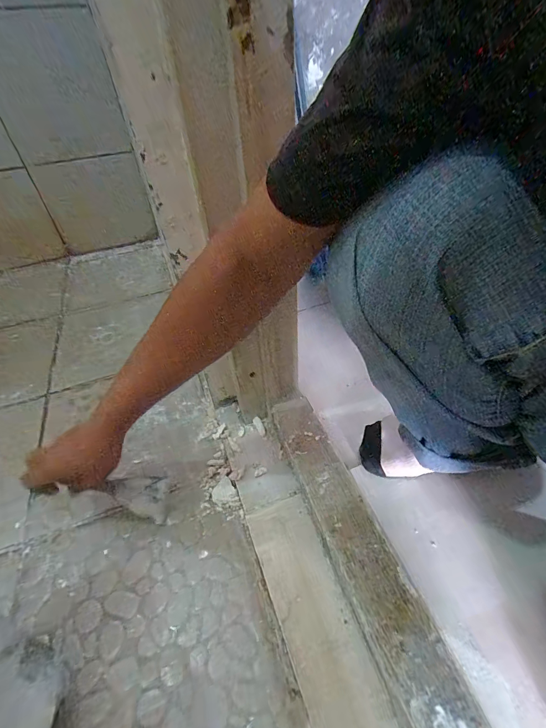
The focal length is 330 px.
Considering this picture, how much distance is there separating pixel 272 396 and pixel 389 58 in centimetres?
41.5

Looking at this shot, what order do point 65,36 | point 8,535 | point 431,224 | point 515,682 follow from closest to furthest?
point 431,224 → point 65,36 → point 515,682 → point 8,535

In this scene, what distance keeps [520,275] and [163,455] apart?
525 millimetres

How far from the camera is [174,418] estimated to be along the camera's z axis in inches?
23.68

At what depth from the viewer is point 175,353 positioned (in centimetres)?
31.9

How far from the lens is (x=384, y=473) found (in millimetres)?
476

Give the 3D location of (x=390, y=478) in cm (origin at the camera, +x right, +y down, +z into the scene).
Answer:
(17.1, 16.6, 47.5)

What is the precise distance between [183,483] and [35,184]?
91.3 cm

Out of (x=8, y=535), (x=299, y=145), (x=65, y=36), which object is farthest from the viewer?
(x=8, y=535)

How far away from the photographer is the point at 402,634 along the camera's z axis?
321 mm

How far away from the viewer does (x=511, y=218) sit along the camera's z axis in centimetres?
24.1

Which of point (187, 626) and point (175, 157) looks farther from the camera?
point (187, 626)

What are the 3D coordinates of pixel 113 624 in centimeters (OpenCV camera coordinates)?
(-18.9, 30.8, 38.7)

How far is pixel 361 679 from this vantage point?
33.7cm

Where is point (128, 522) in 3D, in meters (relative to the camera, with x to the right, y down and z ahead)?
(-0.208, 0.228, 0.469)

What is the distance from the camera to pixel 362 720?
31.9 cm

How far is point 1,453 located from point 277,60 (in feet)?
2.307

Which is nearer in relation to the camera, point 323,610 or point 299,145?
point 299,145

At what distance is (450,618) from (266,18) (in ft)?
1.927

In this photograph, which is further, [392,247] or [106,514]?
[106,514]

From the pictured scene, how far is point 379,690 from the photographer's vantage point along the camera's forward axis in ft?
1.084

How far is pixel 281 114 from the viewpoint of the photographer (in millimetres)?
297

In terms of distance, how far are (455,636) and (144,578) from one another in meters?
0.370
